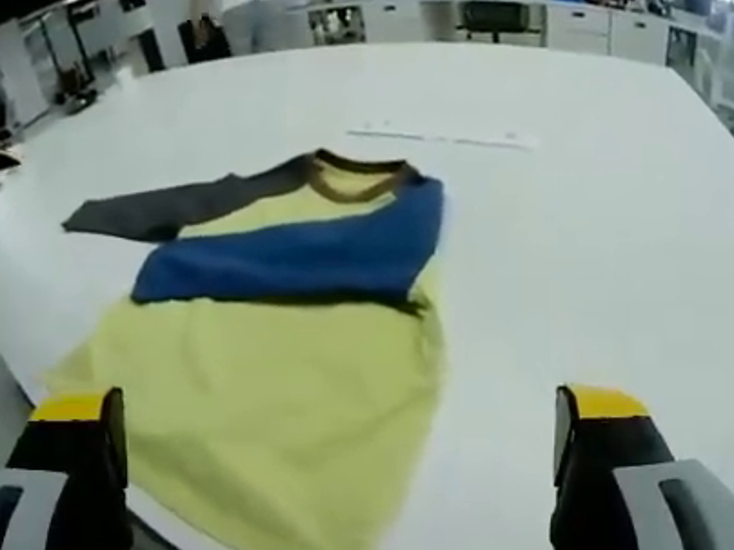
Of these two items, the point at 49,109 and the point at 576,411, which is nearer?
the point at 576,411

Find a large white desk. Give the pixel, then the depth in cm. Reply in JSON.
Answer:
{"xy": [620, 206], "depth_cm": 38.1}

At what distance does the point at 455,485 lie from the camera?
22.4cm

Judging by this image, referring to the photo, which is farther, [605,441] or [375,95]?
[375,95]

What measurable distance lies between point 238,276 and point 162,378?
127mm

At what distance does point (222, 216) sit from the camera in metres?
0.466

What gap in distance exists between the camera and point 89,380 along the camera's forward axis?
0.987ft

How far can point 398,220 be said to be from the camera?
39.0 centimetres

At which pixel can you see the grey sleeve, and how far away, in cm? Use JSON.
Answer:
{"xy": [175, 206], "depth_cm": 50.5}

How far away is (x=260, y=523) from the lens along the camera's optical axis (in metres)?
0.213

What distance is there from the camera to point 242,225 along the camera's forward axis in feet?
1.453

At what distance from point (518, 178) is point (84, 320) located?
1.830 ft

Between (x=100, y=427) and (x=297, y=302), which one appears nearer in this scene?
(x=100, y=427)

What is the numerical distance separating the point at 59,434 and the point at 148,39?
4.096m

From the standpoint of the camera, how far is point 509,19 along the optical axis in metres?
2.483

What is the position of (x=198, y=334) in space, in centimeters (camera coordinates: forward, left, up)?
(33.3, 15.5, -5.9)

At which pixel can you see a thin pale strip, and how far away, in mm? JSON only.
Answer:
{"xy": [442, 137], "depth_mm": 541}

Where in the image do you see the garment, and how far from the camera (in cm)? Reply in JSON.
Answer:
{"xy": [282, 333], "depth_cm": 32.9}

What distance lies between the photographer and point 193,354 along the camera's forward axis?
31.8 cm

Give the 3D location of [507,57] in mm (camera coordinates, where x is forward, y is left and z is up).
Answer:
(798, -361, 525)

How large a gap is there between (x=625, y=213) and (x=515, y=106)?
318 mm
